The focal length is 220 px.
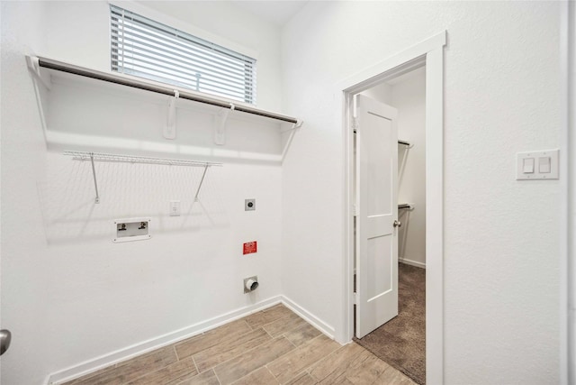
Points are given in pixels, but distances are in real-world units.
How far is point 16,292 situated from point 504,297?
225cm

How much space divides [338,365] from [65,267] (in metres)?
1.94

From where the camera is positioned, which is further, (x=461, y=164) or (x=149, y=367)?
(x=149, y=367)

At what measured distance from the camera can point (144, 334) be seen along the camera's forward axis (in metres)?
1.67

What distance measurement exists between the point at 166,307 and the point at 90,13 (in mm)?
2197

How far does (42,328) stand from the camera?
4.23 feet

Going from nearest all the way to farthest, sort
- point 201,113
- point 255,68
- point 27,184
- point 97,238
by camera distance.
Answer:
point 27,184 → point 97,238 → point 201,113 → point 255,68

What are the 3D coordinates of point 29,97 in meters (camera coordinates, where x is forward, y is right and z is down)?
(1.14, -1.35, -0.49)

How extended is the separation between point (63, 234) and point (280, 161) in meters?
1.78

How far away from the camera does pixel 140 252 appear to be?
1651 millimetres

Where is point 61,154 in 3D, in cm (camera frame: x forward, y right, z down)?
(140, -144, -24)

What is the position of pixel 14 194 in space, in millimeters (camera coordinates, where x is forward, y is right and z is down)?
(1011, -1258, 8)

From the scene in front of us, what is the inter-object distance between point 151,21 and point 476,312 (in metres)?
2.93

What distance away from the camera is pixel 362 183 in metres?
1.79

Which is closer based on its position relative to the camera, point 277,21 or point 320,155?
point 320,155

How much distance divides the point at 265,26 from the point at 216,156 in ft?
5.00

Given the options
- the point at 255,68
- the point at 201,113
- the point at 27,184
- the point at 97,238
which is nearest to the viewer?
the point at 27,184

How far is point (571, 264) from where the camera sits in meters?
0.82

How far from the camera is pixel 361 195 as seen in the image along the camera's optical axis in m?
1.79

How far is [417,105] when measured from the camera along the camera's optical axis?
3.48 metres

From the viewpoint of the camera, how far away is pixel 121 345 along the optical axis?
1.58 metres

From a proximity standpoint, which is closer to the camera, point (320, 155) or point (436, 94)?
point (436, 94)

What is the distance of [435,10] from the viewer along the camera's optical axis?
1.21 meters
